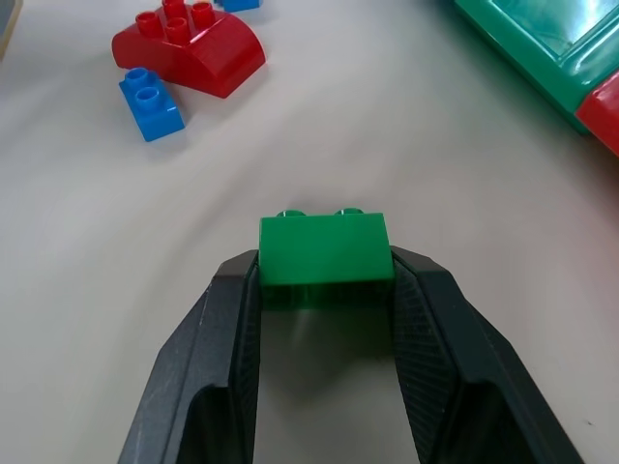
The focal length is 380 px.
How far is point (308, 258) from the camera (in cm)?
8.7
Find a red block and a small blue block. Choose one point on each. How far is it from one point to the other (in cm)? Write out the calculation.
Red block: pixel (198, 47), depth ≈ 14.6 cm
Small blue block: pixel (156, 111), depth ≈ 13.6 cm
Offset across the image ≈ 3.0 cm
Depth offset = 14.6 - 13.6 = 1.0 cm
Distance = √(offset across the image² + depth offset²) = √(3.0² + 1.0²) = 3.2 cm
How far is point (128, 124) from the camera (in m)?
0.149
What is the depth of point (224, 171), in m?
0.131
